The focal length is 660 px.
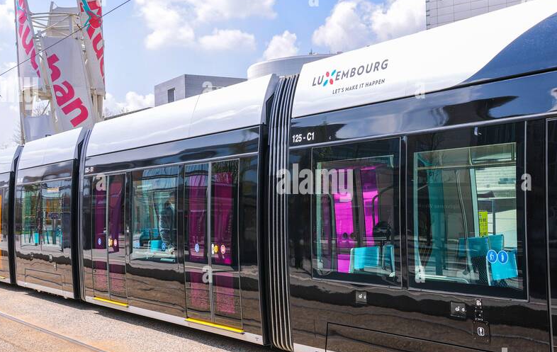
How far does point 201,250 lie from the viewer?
30.0 feet

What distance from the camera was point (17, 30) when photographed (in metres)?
33.3

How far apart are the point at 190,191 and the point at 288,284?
2560 mm

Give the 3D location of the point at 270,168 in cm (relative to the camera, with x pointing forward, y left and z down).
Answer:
(807, 10, -8)

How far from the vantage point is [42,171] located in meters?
14.7

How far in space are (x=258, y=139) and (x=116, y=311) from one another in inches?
238

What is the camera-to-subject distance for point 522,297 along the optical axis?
5.03m

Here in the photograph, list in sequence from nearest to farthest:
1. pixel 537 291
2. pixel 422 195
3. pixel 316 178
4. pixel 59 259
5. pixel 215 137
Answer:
pixel 537 291, pixel 422 195, pixel 316 178, pixel 215 137, pixel 59 259

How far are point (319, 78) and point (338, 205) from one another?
157 cm

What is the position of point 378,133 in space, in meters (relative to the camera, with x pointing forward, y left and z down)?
(6.56, -1.00, -0.42)

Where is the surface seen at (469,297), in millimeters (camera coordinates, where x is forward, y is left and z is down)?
(5478, -1630, 1039)

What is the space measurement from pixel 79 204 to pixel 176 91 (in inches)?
2175

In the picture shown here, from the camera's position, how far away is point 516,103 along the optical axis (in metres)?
5.28

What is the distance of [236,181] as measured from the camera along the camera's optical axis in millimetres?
8523

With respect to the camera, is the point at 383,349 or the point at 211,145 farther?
the point at 211,145

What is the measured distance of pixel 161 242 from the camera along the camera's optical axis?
10.1 m

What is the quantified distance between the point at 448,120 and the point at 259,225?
3.07 meters

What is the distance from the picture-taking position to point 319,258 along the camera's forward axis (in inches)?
281

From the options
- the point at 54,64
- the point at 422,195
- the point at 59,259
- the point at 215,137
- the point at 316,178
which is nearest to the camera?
the point at 422,195

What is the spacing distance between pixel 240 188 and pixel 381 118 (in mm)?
2516

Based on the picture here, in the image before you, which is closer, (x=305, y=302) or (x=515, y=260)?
(x=515, y=260)

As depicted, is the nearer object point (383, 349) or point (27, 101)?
point (383, 349)

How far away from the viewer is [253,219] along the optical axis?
8191 mm
